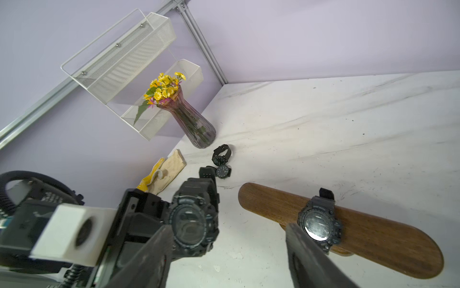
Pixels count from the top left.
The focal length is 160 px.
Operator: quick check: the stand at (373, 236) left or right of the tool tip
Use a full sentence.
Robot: To reach the stand at (373, 236), the hand has to go right.
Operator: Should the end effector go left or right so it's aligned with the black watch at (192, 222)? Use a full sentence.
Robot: Horizontally, the black watch at (192, 222) is offset from the gripper to the left.
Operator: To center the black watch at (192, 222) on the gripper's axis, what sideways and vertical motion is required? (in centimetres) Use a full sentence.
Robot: The alignment correction needed for the black watch at (192, 222) in gripper coordinates is 3.4 centimeters left and 4.4 centimeters down.
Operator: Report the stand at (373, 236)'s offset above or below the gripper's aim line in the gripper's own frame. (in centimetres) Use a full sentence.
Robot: In the tool frame, the up-or-down offset from the tool line to the stand at (373, 236) is 9.4 centimeters down.
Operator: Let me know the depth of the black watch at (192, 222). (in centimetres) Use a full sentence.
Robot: The z-distance from the camera to the black watch at (192, 222) is 15.2 centimeters.
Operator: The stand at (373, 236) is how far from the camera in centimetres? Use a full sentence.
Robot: The camera's distance to the stand at (373, 236) comes out to 19.3 centimeters.
